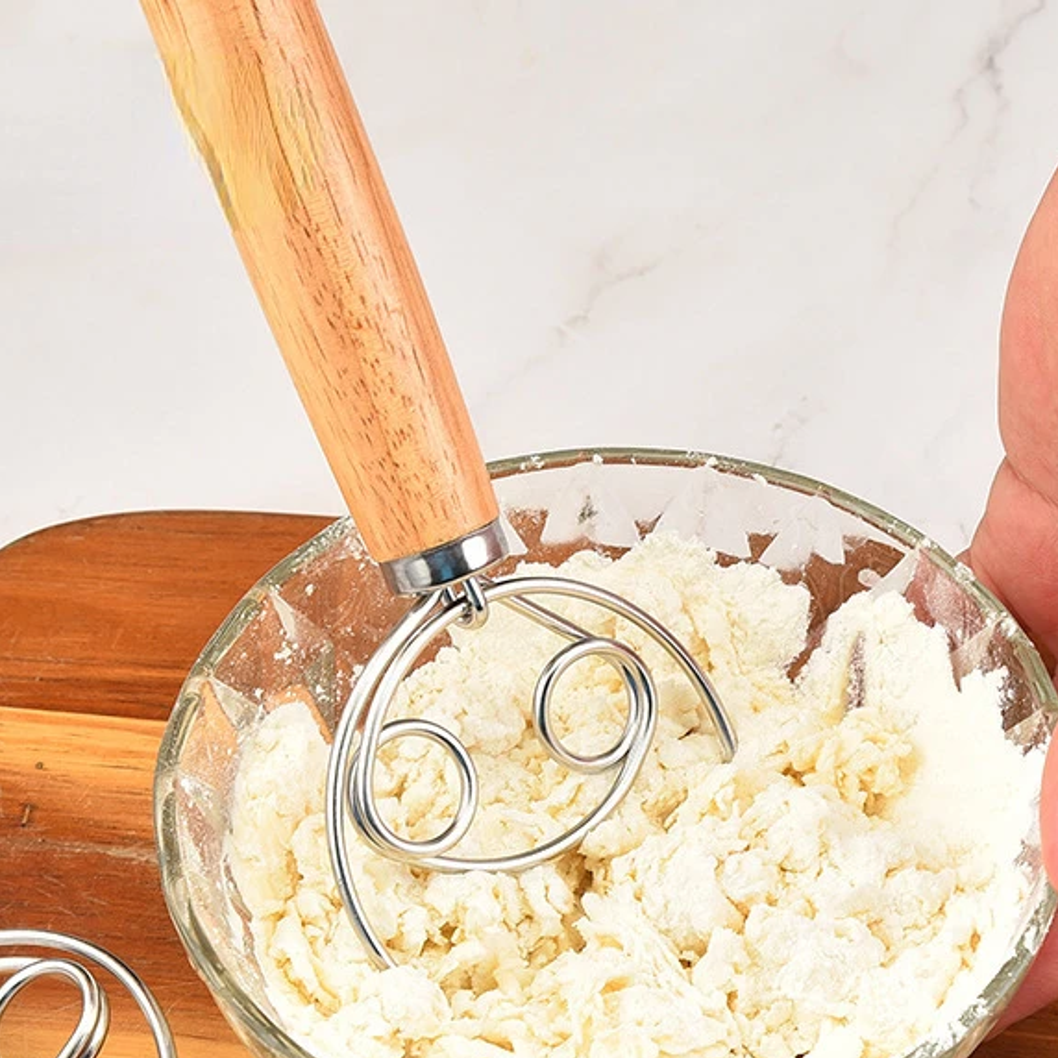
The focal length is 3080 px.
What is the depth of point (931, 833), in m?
0.60
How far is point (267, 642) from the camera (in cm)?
63.2
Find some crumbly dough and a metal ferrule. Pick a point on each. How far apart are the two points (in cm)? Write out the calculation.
Crumbly dough: at (664, 888), depth ≈ 58.5 cm
Metal ferrule: at (446, 561), depth ≈ 54.6 cm
Offset across the image ≈ 7.3 cm
Depth offset = 58.5 - 54.6 = 3.9 cm
Distance = sqrt(offset across the image^2 + depth offset^2) = sqrt(7.3^2 + 3.9^2) = 8.3 cm
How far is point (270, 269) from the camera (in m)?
0.53
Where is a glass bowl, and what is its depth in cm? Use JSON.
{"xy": [319, 670], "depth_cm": 64.7}
